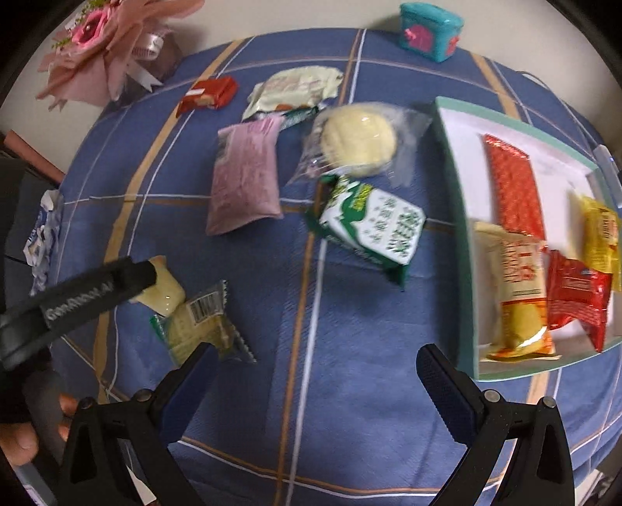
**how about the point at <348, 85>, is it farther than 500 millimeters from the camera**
no

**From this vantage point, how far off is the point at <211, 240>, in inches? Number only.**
7.1

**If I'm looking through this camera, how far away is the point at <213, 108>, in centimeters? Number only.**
21.8

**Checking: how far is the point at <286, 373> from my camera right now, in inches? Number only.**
5.9

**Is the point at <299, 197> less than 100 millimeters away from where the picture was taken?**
no

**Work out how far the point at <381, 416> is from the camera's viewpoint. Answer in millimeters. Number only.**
136

